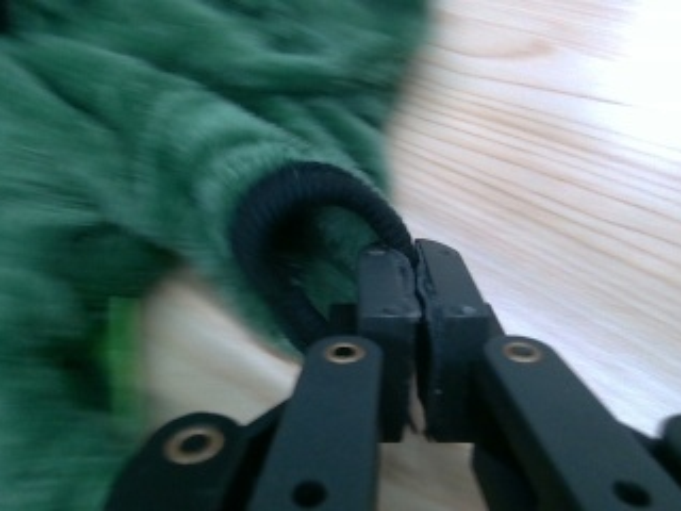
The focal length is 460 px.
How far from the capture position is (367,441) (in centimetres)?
5.3

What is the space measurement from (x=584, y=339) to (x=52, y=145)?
146 millimetres

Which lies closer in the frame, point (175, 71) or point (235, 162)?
point (235, 162)

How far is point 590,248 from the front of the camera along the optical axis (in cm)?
11.3

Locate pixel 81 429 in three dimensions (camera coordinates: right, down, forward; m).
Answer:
(-0.052, 0.035, 0.096)

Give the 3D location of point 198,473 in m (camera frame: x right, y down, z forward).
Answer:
(-0.016, 0.024, 0.052)

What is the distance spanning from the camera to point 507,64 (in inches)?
5.57

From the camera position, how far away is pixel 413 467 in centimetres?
9.8

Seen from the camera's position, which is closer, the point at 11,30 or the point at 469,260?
the point at 469,260

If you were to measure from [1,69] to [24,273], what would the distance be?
0.259 feet

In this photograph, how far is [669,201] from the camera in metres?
0.114

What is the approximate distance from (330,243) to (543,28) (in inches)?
4.23

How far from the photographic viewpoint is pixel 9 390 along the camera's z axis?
0.324 ft

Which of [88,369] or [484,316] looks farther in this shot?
[88,369]

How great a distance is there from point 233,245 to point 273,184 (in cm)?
1.5

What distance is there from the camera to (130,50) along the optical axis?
146mm

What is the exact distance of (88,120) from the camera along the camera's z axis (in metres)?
0.135
